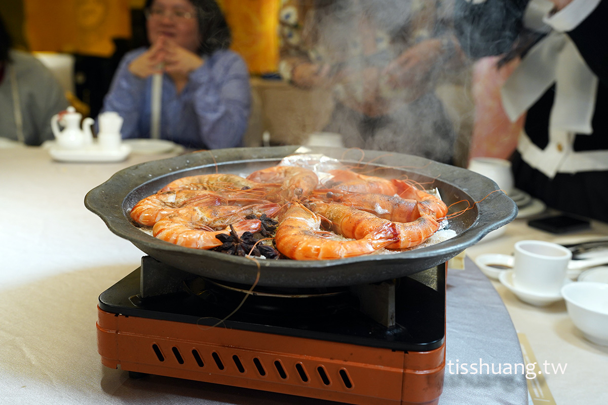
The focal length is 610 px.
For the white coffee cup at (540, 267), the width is 7 cm.
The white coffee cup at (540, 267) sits 78 cm from the camera.
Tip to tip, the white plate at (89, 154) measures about 17 cm.
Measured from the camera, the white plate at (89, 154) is 125 cm away.
